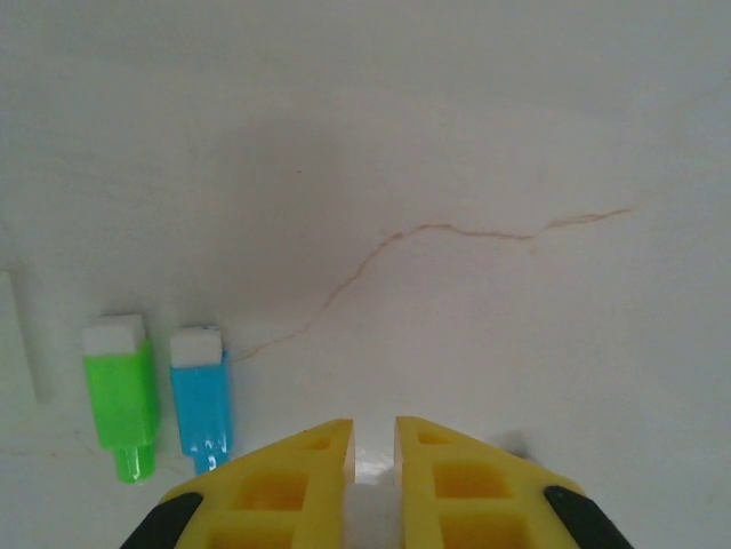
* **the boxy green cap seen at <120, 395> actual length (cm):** 4.3
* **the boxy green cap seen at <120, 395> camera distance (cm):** 10.4
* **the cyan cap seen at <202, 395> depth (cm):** 10.8
